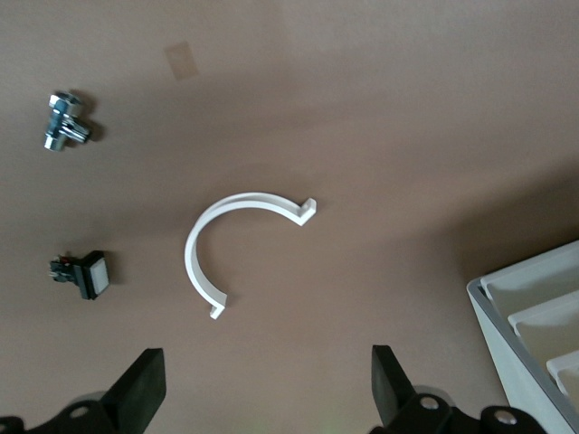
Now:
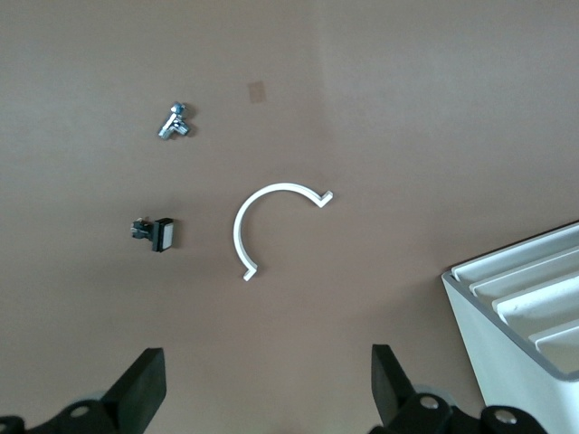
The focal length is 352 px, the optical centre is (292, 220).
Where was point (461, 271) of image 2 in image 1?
[493, 281]
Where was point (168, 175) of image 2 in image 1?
[80, 198]
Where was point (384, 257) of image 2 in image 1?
[391, 271]
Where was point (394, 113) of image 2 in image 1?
[404, 74]
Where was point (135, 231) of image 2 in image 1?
[54, 274]
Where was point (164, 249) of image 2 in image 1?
[97, 293]
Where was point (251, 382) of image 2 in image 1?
[241, 410]
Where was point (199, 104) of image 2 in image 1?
[96, 89]
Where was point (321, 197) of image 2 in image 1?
[301, 209]
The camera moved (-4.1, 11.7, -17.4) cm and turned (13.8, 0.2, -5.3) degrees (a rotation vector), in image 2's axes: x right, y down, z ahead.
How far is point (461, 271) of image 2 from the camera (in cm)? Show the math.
In image 1: (493, 281)
Lens distortion: small
Corrected for the turn = (493, 281) rotated by (-13.8, -0.2, 5.3) degrees = (497, 394)
Disparity in y = 394 - 271 = 123 px
Pixels from centre = 394 - 220 = 174 px
Depth = (focal length * move down - pixels from centre * move ahead) / disparity = (352 * 11.7 - 174 * (-17.4)) / 123 = (4118.4 - (-3027.6)) / 123 = 7146 / 123 = 58.1 cm
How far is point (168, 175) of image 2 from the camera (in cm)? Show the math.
In image 1: (80, 198)
Lens distortion: small
Corrected for the turn = (80, 198) rotated by (-13.8, -0.2, 5.3) degrees = (76, 263)
Disparity in x = 76 - 168 = -92 px
Pixels from centre = 76 - 292 = -216 px
Depth = (focal length * move right - pixels from centre * move ahead) / disparity = (352 * (-4.1) - (-216) * (-17.4)) / (-92) = (-1443.2 - 3758.4) / (-92) = -5201.6 / (-92) = 56.5 cm
